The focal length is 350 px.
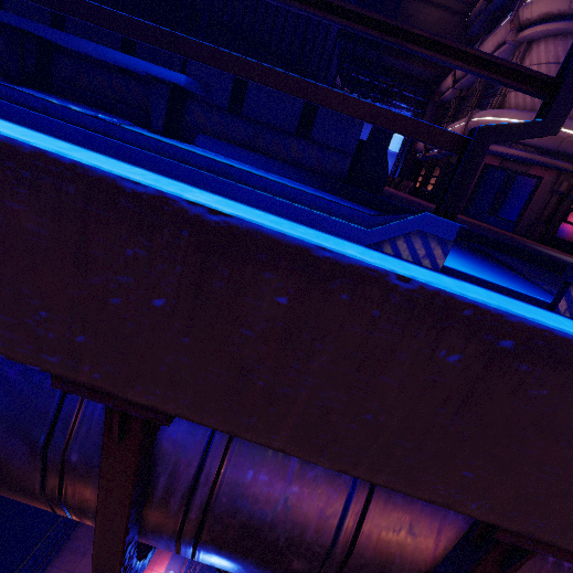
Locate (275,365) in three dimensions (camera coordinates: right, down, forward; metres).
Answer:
(-0.03, 0.23, 1.00)

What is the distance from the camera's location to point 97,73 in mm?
5134

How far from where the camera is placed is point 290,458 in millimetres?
1655

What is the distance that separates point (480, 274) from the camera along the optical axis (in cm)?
221

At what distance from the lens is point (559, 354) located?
2.78ft

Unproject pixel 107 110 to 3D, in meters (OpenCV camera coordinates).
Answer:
(-2.16, -2.14, 4.59)

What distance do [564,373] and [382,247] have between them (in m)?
0.58

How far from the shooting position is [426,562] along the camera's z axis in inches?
62.7

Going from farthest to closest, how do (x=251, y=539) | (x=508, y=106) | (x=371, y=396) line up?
(x=508, y=106) > (x=251, y=539) > (x=371, y=396)

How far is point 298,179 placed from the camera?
4411mm

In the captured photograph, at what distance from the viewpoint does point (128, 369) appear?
1.09 meters

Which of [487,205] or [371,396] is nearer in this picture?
[371,396]

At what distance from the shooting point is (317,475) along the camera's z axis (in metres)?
1.64

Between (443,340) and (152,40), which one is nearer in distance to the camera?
(443,340)

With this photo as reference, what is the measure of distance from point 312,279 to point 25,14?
6576 mm

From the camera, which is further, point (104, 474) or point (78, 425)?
point (78, 425)

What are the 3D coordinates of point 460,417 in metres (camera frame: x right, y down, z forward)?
(0.49, 0.37, 0.95)

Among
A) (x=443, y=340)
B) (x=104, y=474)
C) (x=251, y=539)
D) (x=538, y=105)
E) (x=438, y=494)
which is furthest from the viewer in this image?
(x=538, y=105)

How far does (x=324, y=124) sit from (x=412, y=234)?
14.3ft

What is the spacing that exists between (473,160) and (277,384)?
32.0 inches

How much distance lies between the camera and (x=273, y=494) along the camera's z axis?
1.65 metres

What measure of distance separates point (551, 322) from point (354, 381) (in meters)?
0.53

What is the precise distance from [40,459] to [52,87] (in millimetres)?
4655
